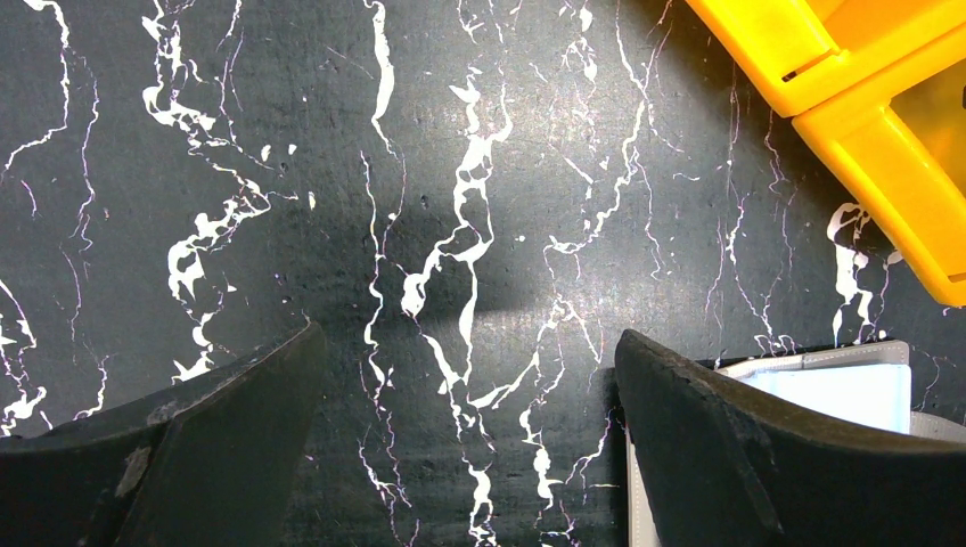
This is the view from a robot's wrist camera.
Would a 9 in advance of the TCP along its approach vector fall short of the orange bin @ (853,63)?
no
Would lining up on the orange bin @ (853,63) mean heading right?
yes
